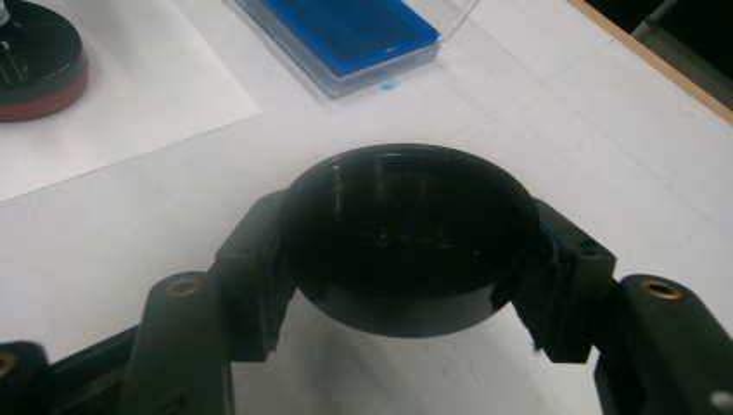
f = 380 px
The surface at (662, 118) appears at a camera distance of 0.286 m.
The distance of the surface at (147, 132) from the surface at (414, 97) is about 0.135 m.
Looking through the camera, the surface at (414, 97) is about 0.212 m away.
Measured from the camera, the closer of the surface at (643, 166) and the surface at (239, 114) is the surface at (239, 114).
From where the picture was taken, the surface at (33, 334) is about 0.105 m away.
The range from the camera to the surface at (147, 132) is 0.151 m.
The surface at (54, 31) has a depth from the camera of 0.139 m.
